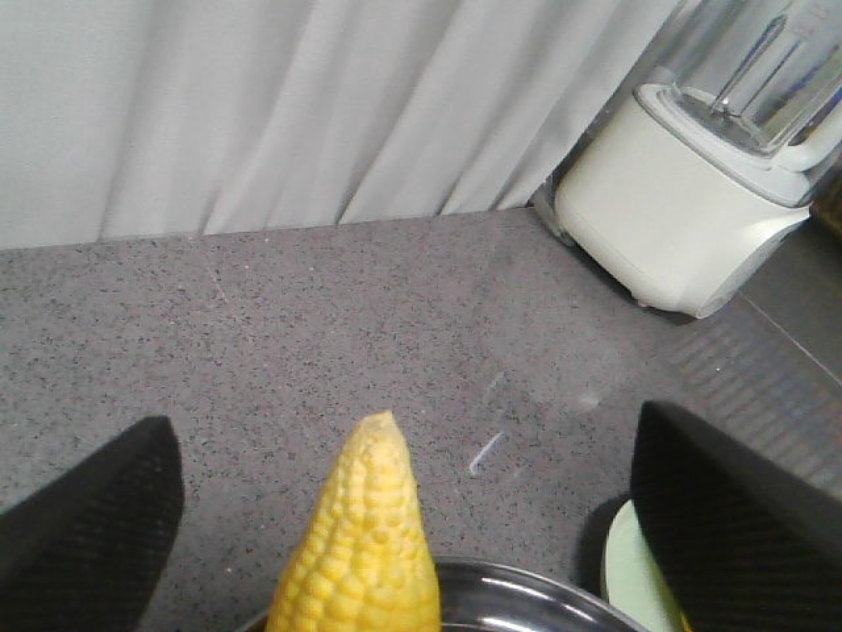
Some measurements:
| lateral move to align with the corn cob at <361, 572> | 1 cm to the left. |
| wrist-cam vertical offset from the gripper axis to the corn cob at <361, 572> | 4 cm down. |
